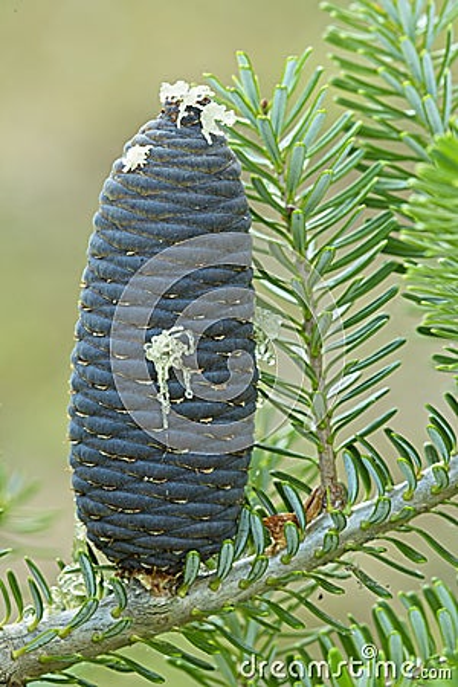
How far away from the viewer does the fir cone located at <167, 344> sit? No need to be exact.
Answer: 9 inches.
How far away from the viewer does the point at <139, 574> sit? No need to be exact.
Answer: 10 inches.
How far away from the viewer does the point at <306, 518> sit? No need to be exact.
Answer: 10 inches.
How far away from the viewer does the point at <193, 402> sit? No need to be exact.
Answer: 9 inches.
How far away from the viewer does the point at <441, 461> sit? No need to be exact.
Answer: 10 inches.
